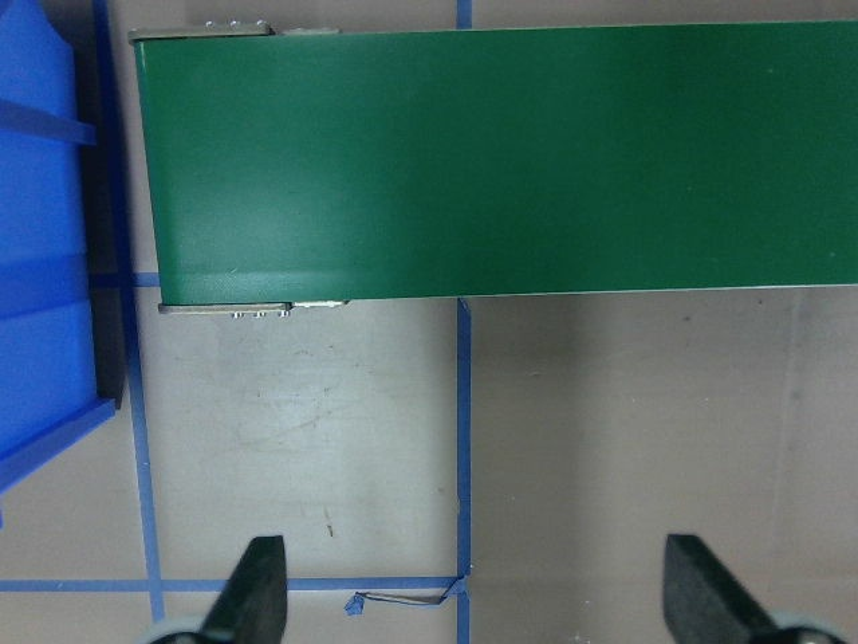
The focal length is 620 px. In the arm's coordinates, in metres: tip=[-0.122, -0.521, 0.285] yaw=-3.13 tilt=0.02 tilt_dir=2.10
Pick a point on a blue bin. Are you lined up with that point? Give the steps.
Blue bin: at (51, 408)
Spot straight below the gripper: (448, 350)
Gap right in the image: about -0.252 m
Gap up in the image: about -0.020 m
Image right, in the arm's axes = (cos(yaw), sin(yaw)) = (cos(-3.13), sin(-3.13)) = (-1.000, -0.012)
Image up, in the arm's axes = (-sin(yaw), cos(yaw)) = (0.012, -1.000)
Move = gap right * image right + gap up * image up = -0.252 * (-1.000, -0.012) + (-0.020) * (0.012, -1.000) = (0.252, 0.023) m
Goal = tip + move = (-0.122, -0.521) + (0.252, 0.023) = (0.130, -0.498) m
Length of the move = sqrt(0.252^2 + 0.023^2) = 0.253 m
Lined up (within 0.02 m)? 0.253 >= 0.02, so no
